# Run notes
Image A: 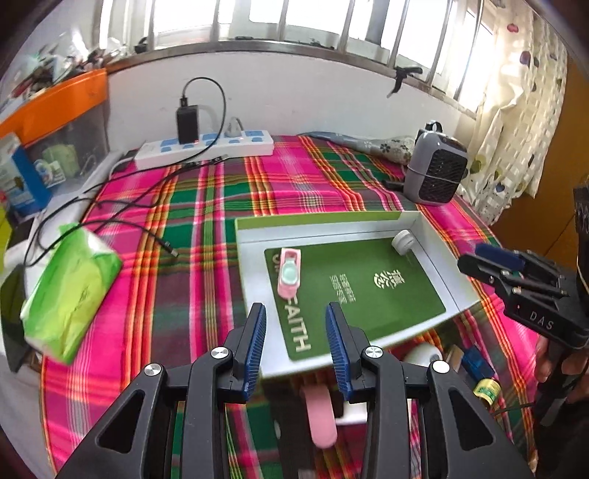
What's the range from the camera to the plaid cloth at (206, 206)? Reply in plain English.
The plaid cloth at (206, 206) lies at roughly 27.0 cm from the camera.
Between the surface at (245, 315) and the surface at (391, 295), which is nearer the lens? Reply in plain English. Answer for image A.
Weighing the surface at (391, 295) against the surface at (245, 315) for camera distance, the nearer is the surface at (245, 315).
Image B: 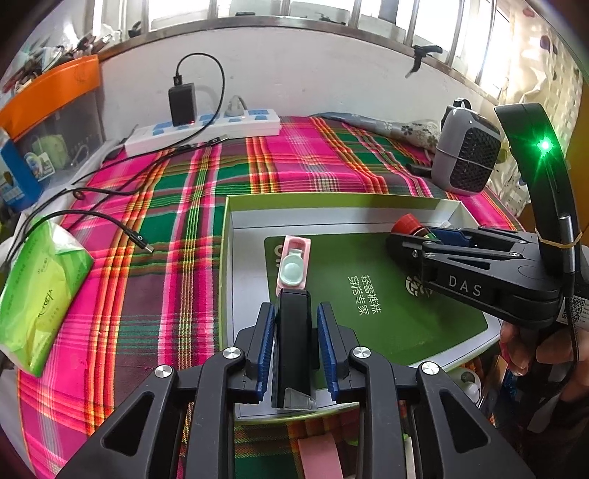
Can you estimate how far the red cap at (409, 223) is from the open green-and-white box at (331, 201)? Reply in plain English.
Straight-line distance, the open green-and-white box at (331, 201) to the red cap at (409, 223): 7.0 cm.
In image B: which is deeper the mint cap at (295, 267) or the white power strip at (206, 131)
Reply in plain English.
Seen from the camera, of the mint cap at (295, 267) and the white power strip at (206, 131) the further one is the white power strip.
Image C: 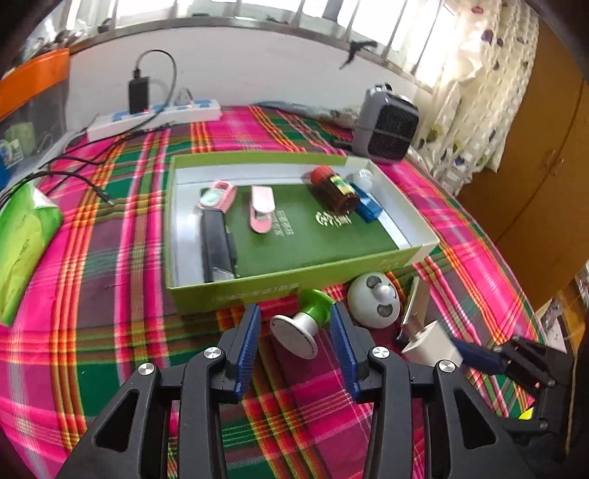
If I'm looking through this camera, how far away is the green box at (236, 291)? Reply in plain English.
Looking through the camera, the green box at (236, 291) is about 12.8 cm away.
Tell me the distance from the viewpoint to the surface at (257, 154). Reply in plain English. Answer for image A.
The distance from the camera to the surface at (257, 154) comes out to 37.6 cm.
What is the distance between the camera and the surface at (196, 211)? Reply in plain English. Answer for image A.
The camera sees the surface at (196, 211) at a depth of 26.4 cm.
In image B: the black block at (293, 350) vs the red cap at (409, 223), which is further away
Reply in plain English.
Of the black block at (293, 350) and the red cap at (409, 223), the more distant from the viewpoint is the red cap.
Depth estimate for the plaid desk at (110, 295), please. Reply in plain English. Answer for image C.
In camera coordinates, the plaid desk at (110, 295) has a depth of 12.3 cm.
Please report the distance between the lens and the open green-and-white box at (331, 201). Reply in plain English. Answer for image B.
The open green-and-white box at (331, 201) sits 17.8 cm from the camera.
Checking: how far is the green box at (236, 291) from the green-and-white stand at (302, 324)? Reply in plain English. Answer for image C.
The actual distance between the green box at (236, 291) and the green-and-white stand at (302, 324) is close to 4.3 cm.
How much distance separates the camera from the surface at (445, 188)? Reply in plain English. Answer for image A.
From the look of it, the surface at (445, 188) is 32.1 cm from the camera.
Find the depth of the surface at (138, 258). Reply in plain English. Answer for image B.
The surface at (138, 258) has a depth from the camera of 15.8 cm.
